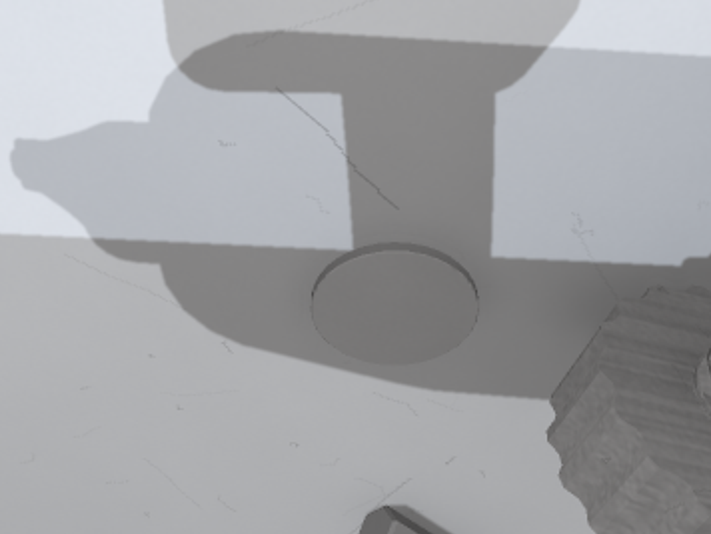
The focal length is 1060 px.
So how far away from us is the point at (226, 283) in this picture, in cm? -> About 14.7 centimeters.
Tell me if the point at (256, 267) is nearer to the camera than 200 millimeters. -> Yep
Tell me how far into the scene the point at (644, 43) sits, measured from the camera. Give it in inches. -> Maybe 4.8 inches.
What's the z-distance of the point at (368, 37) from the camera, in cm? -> Close to 12.0 centimeters.
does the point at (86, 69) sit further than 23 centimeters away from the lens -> Nope
